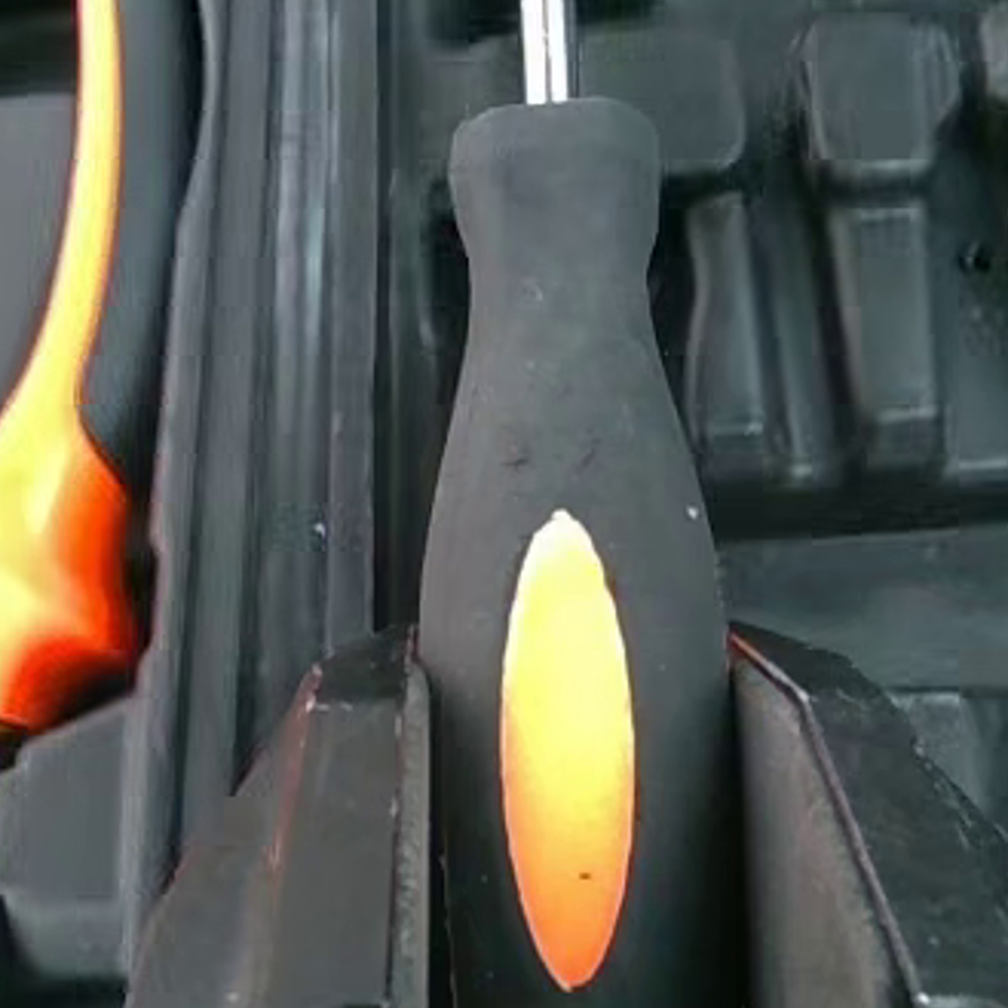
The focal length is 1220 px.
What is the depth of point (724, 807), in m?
0.08
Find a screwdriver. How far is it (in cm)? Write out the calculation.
Position in the image: (565, 635)
Opposite edges: (426, 541), (708, 531)
Apparent size = sqrt((708 - 426)^2 + (541 - 531)^2) = 282 px
Physical size ≈ 1.9 cm
Distance = focal length * physical size / apparent size = 1220 * 1.9 / 282 = 8.2 cm
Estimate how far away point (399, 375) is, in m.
0.11
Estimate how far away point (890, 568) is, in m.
0.12
